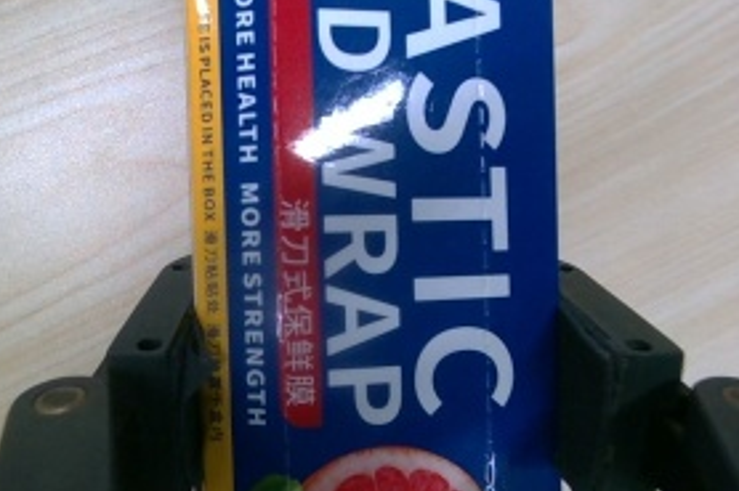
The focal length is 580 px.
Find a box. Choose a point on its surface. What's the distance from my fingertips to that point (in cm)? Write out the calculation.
Where the fingertips would meet: at (357, 296), depth ≈ 11.4 cm
Box: at (373, 70), depth ≈ 8.3 cm
Ahead = object depth - fingertip depth = 8.3 - 11.4 = -3.1 cm
Right of the fingertips ≈ 0.0 cm
Down from the fingertips ≈ -3.5 cm
Straight-line distance = sqrt(ahead^2 + right^2 + down^2) = sqrt((-3.1)^2 + 0.0^2 + (-3.5)^2) = 4.7 cm
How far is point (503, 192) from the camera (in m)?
0.085
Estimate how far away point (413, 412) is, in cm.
8.2
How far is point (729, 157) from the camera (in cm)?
17.9
